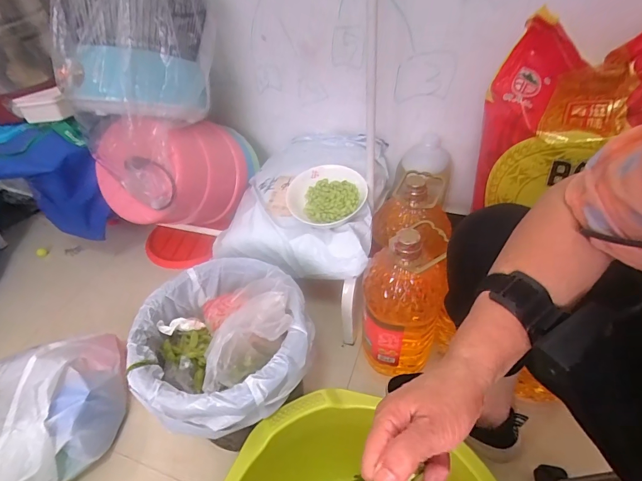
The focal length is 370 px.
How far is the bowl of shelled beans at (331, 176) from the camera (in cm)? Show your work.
Edge pixels: (285, 196), (367, 196)
Physical span: about 18.3 cm
Span in the image = 367 - 285 = 82 px
Depth = focal length * physical span / span in the image = 370 * 18.3 / 82 = 82.6 cm
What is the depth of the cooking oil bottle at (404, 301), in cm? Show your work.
Edge pixels: (404, 228), (404, 373)
Physical span: about 27.9 cm
Span in the image = 373 - 228 = 145 px
Depth = focal length * physical span / span in the image = 370 * 27.9 / 145 = 71.2 cm
